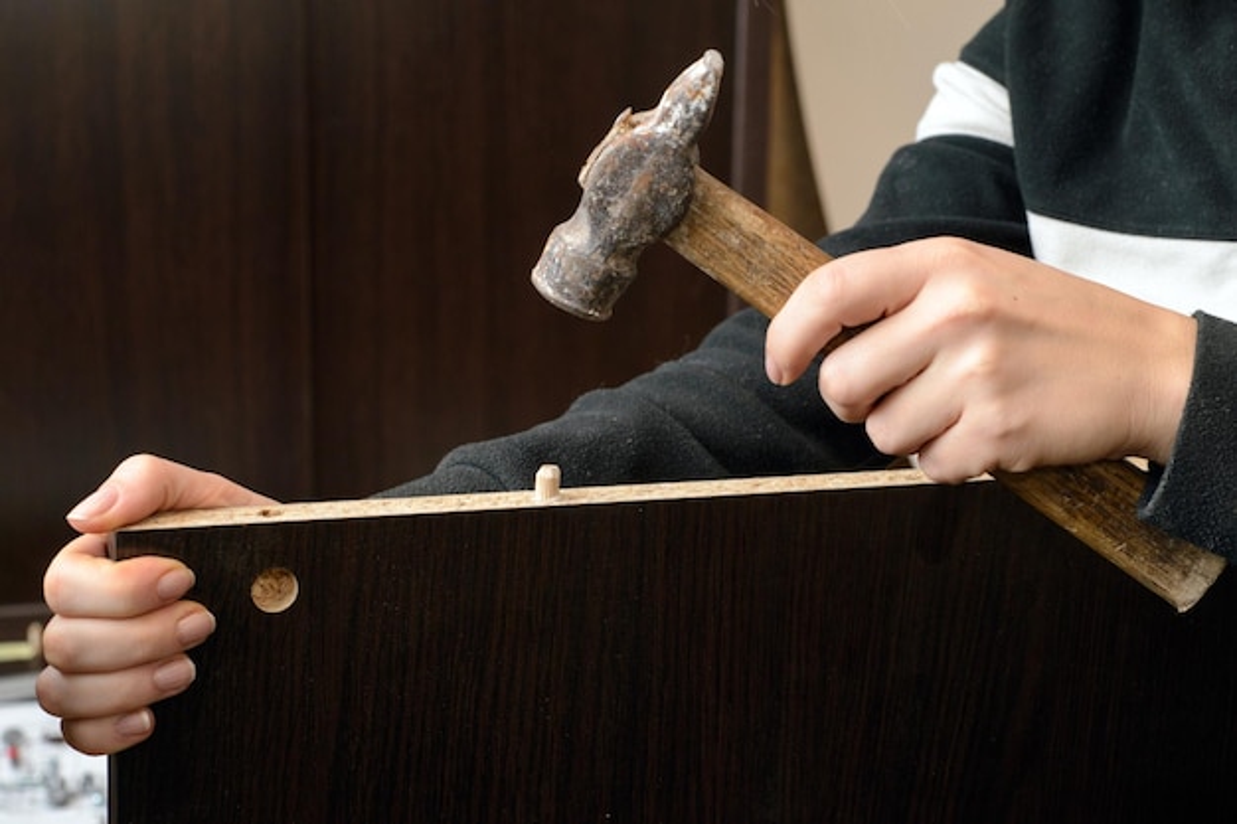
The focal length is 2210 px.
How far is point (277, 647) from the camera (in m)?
0.703
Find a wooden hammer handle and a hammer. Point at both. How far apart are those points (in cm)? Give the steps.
Wooden hammer handle: pixel (1050, 489), depth ≈ 72.0 cm
Hammer: pixel (769, 271), depth ≈ 73.0 cm
Difference in the image plane ≈ 11.5 cm
Depth difference = 73.0 - 72.0 = 1.0 cm
Total distance = sqrt(difference in the image plane^2 + depth difference^2) = sqrt(11.5^2 + 1.0^2) = 11.5 cm
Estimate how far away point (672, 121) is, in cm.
71.8
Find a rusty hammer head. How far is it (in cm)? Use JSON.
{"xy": [629, 196], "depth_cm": 72.4}
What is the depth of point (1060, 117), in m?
0.912
